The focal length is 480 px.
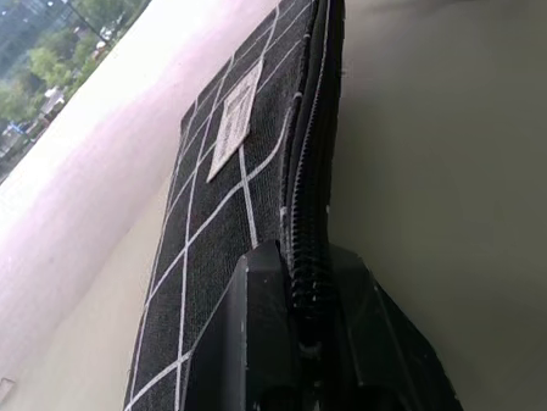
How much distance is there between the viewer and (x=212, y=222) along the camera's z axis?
0.14m

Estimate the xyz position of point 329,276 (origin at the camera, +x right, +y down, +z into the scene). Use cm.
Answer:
(0.9, 1.1, 7.6)

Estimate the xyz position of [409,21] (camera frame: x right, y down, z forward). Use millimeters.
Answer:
(60, -80, 217)

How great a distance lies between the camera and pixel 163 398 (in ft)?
0.38

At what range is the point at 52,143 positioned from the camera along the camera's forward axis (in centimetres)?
56.9

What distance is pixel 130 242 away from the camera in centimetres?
28.0

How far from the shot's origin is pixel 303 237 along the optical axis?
0.08 metres

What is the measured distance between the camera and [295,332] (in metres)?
0.07

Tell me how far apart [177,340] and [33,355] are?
0.661 feet

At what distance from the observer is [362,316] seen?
0.07 metres

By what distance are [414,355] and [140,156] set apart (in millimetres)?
318

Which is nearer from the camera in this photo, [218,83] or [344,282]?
[344,282]

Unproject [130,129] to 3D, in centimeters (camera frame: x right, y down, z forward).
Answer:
(-12.1, -6.4, 40.8)

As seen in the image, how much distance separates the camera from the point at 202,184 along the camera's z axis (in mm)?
163

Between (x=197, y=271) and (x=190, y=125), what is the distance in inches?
4.29

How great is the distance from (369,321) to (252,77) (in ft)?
0.41

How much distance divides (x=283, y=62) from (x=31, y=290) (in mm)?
282

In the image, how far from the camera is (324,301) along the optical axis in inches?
2.83

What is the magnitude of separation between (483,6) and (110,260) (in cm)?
23.0
